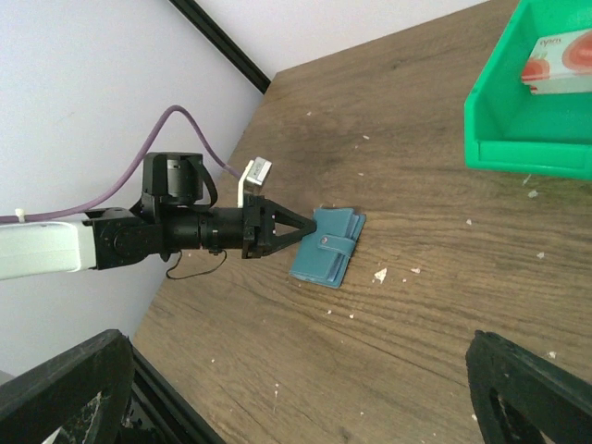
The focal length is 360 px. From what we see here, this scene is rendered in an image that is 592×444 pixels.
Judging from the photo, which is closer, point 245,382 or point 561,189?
point 561,189

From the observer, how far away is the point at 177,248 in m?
0.459

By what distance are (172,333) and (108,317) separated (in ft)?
0.703

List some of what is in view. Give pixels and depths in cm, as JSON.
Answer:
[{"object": "white-and-red packet", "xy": [555, 57], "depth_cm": 36.9}]

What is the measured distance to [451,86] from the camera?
1.611ft

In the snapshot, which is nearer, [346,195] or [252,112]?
[346,195]

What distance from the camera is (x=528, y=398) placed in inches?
2.73

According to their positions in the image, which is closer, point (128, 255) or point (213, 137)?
point (128, 255)

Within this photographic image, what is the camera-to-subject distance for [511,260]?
334 mm

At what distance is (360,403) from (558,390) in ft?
1.107

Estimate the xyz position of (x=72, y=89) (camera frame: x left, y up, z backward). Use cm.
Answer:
(42.4, 25.4, -68.4)

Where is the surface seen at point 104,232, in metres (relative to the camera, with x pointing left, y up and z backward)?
(0.207, -0.012, -0.391)

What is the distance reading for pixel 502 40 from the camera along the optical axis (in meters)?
0.368

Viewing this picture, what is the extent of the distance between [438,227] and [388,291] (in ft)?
0.300

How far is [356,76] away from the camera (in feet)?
2.157

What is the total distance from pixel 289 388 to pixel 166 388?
0.853ft

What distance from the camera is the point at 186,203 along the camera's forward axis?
0.450m

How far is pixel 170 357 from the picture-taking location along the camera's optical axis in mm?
610
